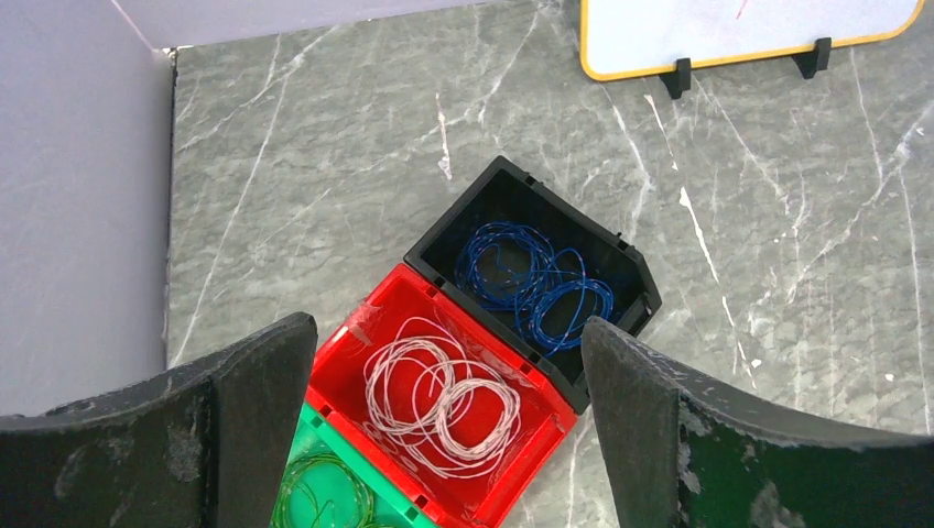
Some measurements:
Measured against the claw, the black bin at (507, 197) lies right.
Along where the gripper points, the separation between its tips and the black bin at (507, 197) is 9.1 inches.
